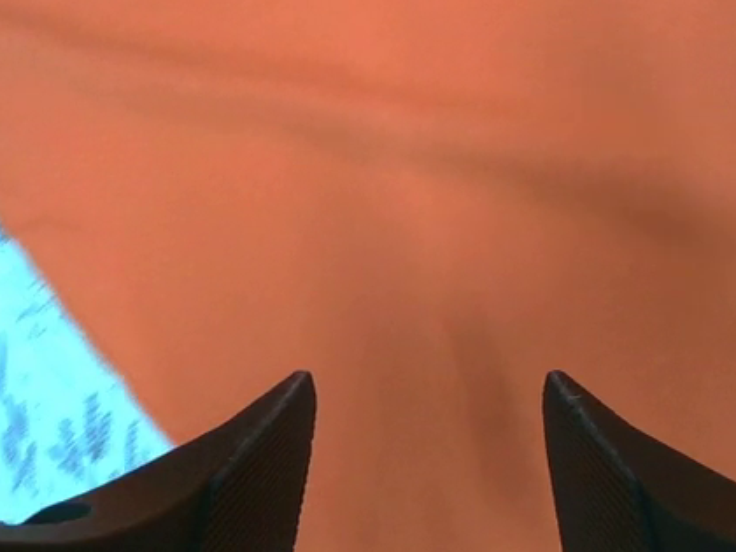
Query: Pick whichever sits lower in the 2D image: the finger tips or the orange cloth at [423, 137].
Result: the finger tips
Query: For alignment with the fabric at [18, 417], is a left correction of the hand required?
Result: yes
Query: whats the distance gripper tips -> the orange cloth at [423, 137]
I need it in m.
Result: 0.083 m
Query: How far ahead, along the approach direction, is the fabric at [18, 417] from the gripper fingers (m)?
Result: 0.050 m
